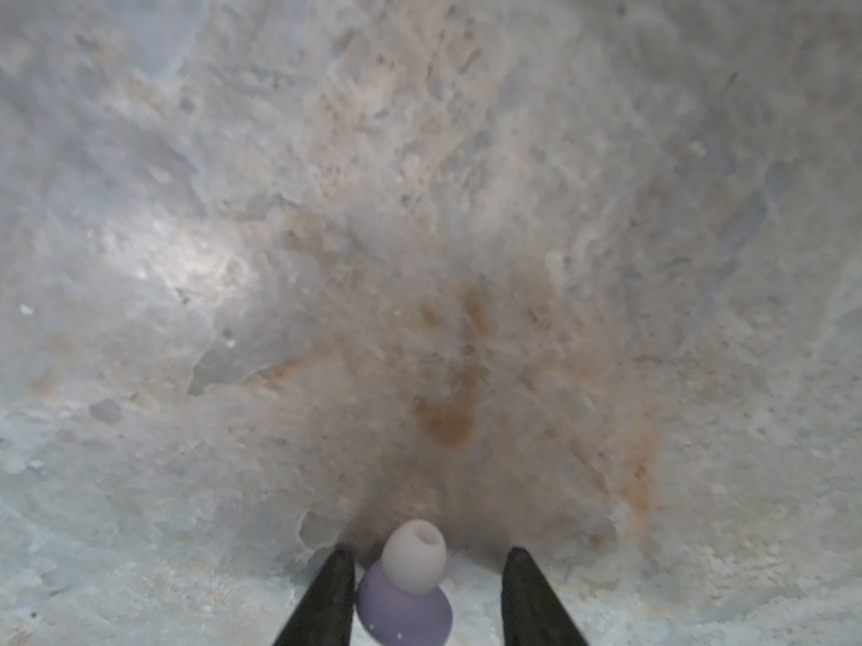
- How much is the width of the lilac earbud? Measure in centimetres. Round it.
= 2
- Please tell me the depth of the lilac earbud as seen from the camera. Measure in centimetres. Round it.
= 9
